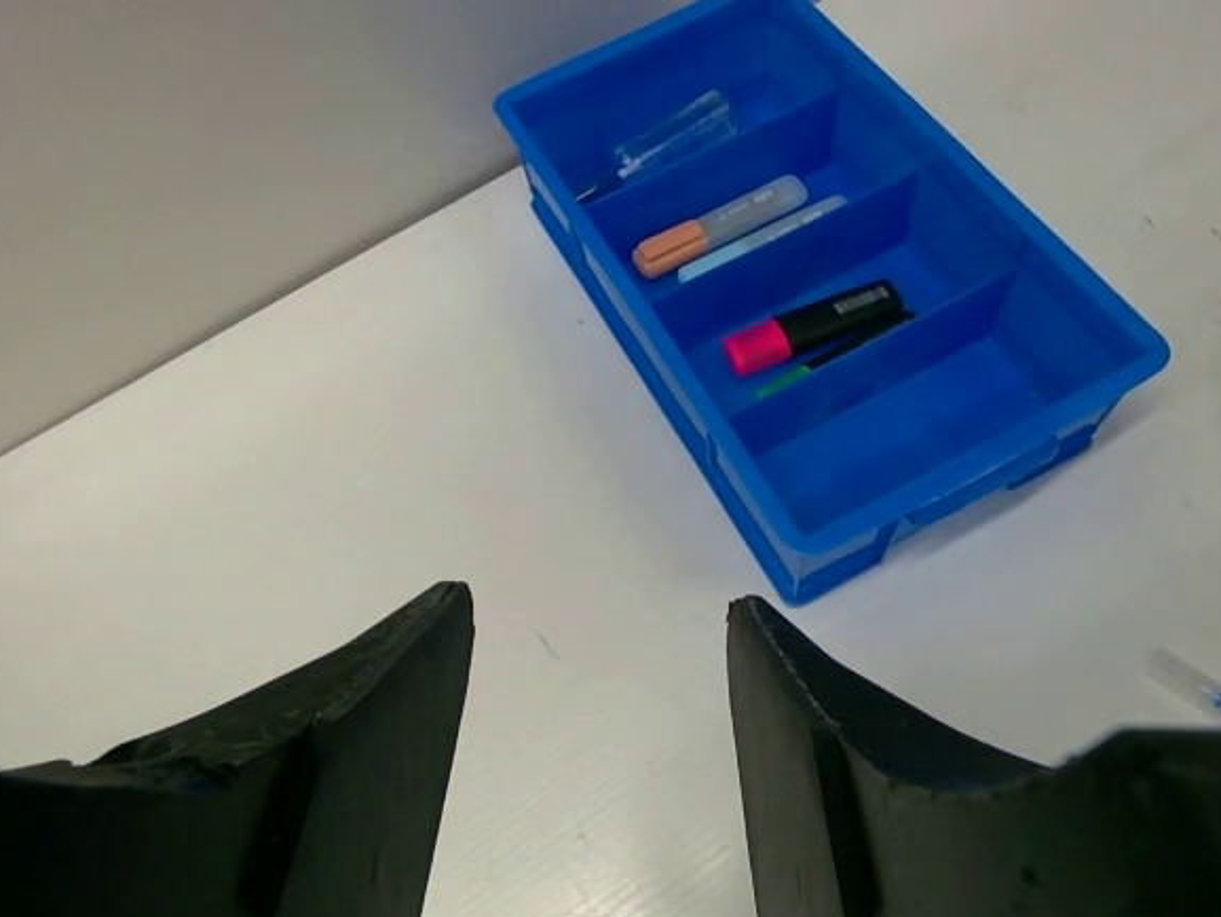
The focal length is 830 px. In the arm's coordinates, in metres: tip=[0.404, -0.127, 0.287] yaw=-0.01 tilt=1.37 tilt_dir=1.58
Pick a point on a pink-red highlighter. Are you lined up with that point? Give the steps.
Pink-red highlighter: pixel (769, 343)
Going straight down, the gripper lands at: (690, 817)
Offset right in the image ≈ 0.055 m
Offset up in the image ≈ 0.250 m
Image right, in the arm's axes = (cos(yaw), sin(yaw)) = (cos(-0.01), sin(-0.01)) = (1.000, -0.010)
Image up, in the arm's axes = (-sin(yaw), cos(yaw)) = (0.010, 1.000)
Move = offset right × image right + offset up × image up = 0.055 × (1.000, -0.010) + 0.250 × (0.010, 1.000) = (0.058, 0.249) m
Target = tip + move = (0.404, -0.127) + (0.058, 0.249) = (0.462, 0.122) m
Distance to move = √(0.058² + 0.249²) = 0.256 m
Lined up (within 0.02 m)? 0.256 ≥ 0.02, so no
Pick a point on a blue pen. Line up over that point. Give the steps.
Blue pen: pixel (1169, 670)
Going straight down, the gripper lands at: (690, 817)
Offset right in the image ≈ 0.228 m
Offset up in the image ≈ 0.061 m
Image right, in the arm's axes = (cos(yaw), sin(yaw)) = (cos(-0.01), sin(-0.01)) = (1.000, -0.010)
Image up, in the arm's axes = (-sin(yaw), cos(yaw)) = (0.010, 1.000)
Move = offset right × image right + offset up × image up = 0.228 × (1.000, -0.010) + 0.061 × (0.010, 1.000) = (0.229, 0.059) m
Target = tip + move = (0.404, -0.127) + (0.229, 0.059) = (0.633, -0.068) m
Distance to move = √(0.229² + 0.059²) = 0.236 m
Already lined up (within 0.02 m)? 0.236 ≥ 0.02, so no
